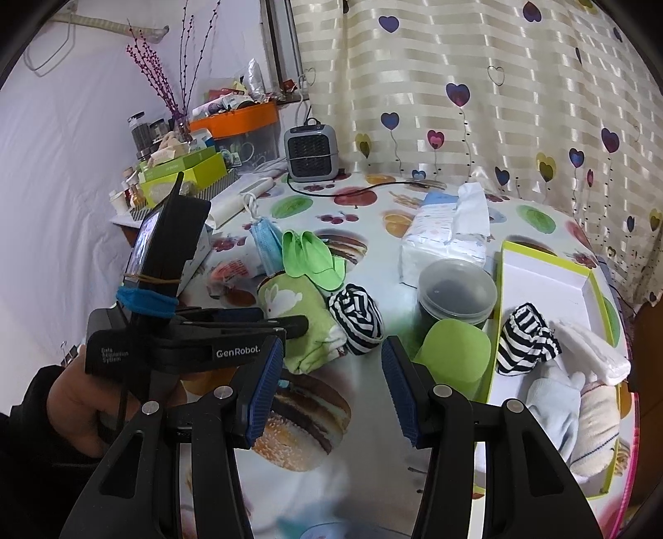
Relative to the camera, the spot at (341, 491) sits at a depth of 5.2 inches.
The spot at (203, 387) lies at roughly 8.2 inches from the camera.
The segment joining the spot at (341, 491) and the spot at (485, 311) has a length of 6.6 inches.
